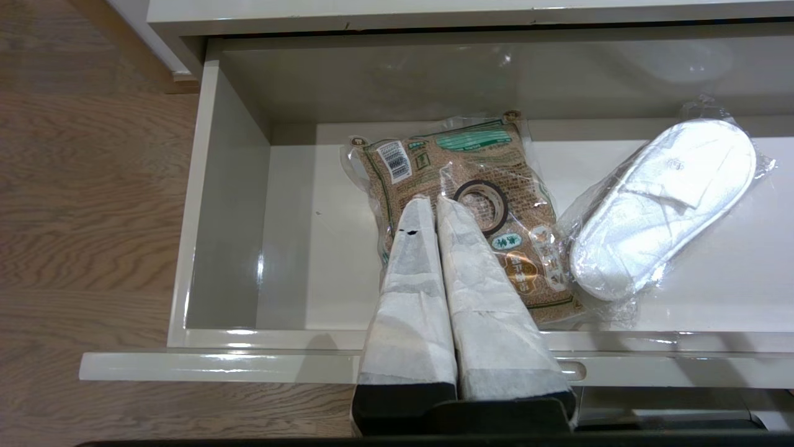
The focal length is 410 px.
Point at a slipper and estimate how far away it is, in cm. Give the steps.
Pixel: (685, 179)
Edges: (621, 167), (691, 239)
Apparent size = sqrt((691 - 621)**2 + (239 - 167)**2) = 100 px
Actual size ~ 11.0 cm
Depth = focal length * actual size / apparent size = 410 * 11.0 / 100 = 45.1 cm
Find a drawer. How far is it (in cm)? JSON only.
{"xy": [280, 262], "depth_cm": 50.1}
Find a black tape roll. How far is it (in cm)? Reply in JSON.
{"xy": [481, 187], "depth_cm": 45.7}
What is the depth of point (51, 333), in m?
0.923
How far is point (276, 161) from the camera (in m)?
0.536
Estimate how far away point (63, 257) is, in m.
0.958
